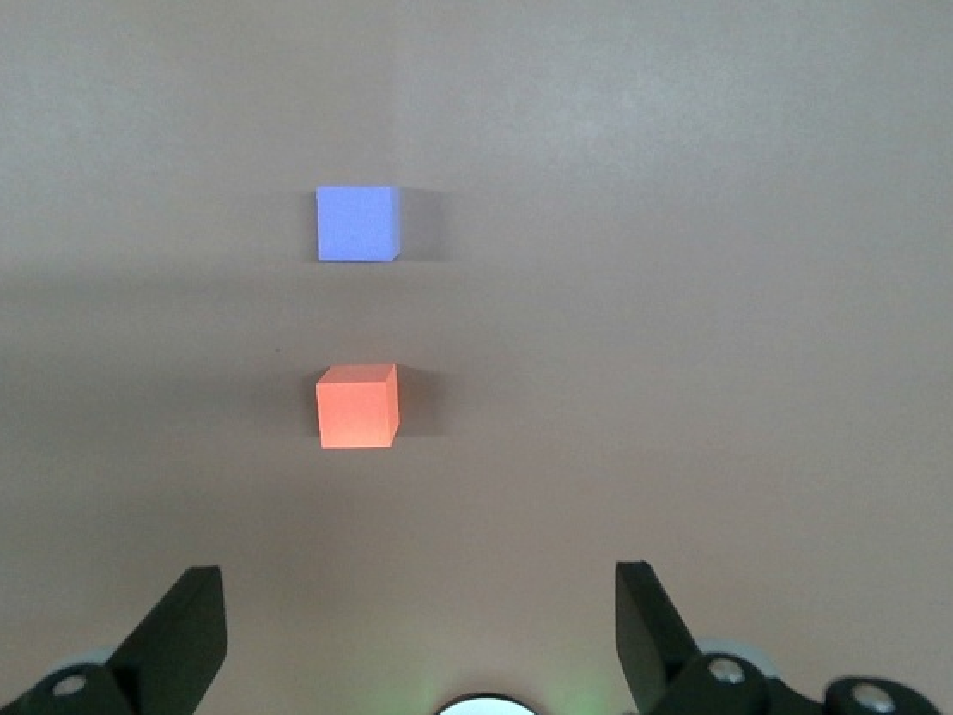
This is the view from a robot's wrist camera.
[request] If horizontal pixel positions are counted from the image's left edge, is the blue block @ (x=359, y=217)'s value smaller or larger than the gripper's?
[reply] smaller
[request] If rows were numbered upward starting from the bottom edge, which of the orange block @ (x=354, y=394) or the blue block @ (x=359, y=217) would be in a lower-numbered row?
[reply] the orange block
